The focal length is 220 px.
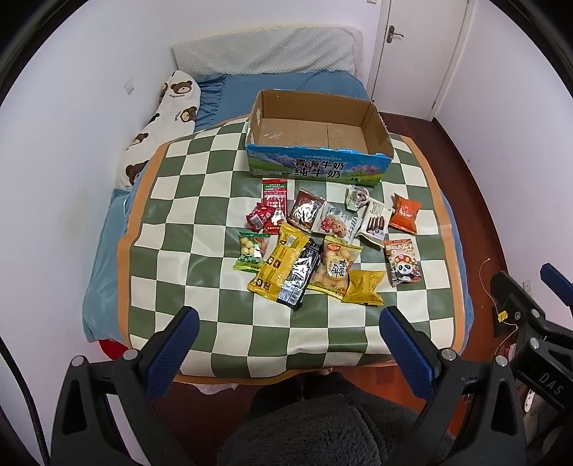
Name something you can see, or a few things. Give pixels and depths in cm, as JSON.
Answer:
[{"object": "blue bed", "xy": [104, 258], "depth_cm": 64.0}, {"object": "bear-print pillow", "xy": [168, 118], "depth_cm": 96.4}]

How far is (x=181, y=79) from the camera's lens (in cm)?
103.8

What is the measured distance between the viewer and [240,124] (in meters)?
0.590

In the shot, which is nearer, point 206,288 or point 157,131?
point 206,288

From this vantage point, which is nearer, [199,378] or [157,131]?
[199,378]

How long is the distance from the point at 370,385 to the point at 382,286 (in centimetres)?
88.5

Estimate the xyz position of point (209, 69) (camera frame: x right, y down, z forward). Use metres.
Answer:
(-0.626, -1.411, 1.295)

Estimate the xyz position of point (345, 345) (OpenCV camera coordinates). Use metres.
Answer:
(0.116, 0.198, 0.404)

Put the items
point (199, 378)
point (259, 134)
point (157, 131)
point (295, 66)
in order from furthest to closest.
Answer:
point (295, 66) > point (157, 131) > point (259, 134) > point (199, 378)

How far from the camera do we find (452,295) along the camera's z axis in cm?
43.5

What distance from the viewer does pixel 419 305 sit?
0.437m

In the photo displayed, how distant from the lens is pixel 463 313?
41.3 centimetres

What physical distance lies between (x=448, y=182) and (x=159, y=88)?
2349 mm

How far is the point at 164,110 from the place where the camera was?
964 mm

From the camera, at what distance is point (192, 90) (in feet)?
3.495

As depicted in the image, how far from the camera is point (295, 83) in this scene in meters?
1.268

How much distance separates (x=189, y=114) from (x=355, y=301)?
1.258 meters

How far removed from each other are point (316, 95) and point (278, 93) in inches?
4.29
